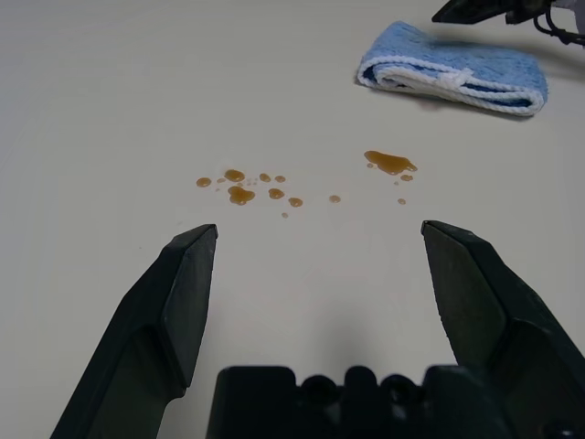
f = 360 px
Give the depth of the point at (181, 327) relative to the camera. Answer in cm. Around 9 cm.
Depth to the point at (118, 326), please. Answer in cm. Estimated at 8 cm.
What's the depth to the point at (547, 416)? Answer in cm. I'd say 7 cm.
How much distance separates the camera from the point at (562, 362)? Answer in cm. I'd say 7 cm.
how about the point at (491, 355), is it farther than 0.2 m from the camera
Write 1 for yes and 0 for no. 0
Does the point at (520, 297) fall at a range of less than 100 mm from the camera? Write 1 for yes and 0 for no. 1
